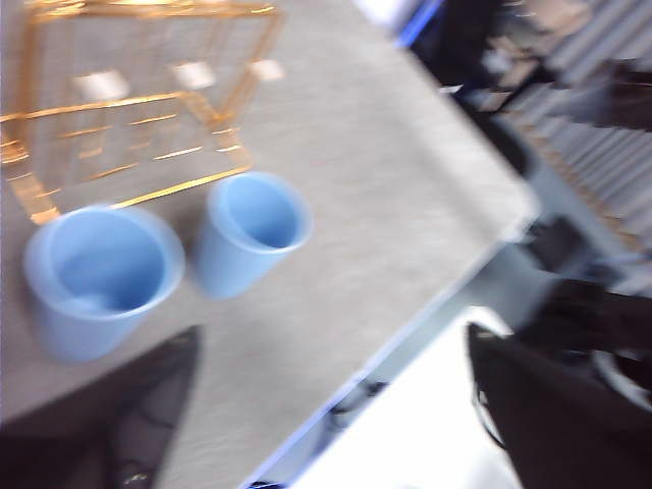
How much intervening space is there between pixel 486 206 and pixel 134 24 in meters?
0.598

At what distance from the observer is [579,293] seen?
514 millimetres

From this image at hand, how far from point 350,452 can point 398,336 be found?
0.145 meters

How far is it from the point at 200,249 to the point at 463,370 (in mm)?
344

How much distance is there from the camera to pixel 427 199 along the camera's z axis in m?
0.720

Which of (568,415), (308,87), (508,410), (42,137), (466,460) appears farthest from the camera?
(308,87)

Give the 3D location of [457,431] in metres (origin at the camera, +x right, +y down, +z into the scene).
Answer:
(0.135, 0.203, 0.505)

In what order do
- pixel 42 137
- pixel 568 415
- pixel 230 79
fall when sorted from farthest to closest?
pixel 230 79 → pixel 42 137 → pixel 568 415

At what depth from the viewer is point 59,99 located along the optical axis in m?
0.482

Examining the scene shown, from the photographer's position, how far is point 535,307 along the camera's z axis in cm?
57.7

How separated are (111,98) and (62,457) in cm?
29.7

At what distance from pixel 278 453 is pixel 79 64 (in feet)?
1.527

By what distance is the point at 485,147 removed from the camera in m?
0.933

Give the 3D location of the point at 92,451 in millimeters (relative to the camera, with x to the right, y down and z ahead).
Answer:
(-44, 37, 84)

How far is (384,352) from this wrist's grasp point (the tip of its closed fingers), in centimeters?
39.1

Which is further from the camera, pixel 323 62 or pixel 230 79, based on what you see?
pixel 323 62

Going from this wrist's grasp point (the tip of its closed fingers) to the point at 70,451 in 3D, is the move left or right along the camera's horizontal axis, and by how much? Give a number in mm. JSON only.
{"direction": "left", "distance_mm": 44}

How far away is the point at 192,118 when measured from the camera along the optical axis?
56.0 centimetres

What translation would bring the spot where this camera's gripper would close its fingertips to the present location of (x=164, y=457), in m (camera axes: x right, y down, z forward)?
(-0.041, 0.025, -0.020)

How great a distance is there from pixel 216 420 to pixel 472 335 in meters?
0.308

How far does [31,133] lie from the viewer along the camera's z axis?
1.455 feet

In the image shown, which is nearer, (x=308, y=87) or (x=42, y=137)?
(x=42, y=137)

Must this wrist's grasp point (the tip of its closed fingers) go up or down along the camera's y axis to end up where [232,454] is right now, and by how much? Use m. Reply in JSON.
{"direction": "down", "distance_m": 0.142}

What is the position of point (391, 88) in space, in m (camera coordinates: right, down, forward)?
(0.109, -0.294, 0.868)

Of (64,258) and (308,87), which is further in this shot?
(308,87)

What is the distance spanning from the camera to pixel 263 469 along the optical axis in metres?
0.377

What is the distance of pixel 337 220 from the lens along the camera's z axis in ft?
1.937
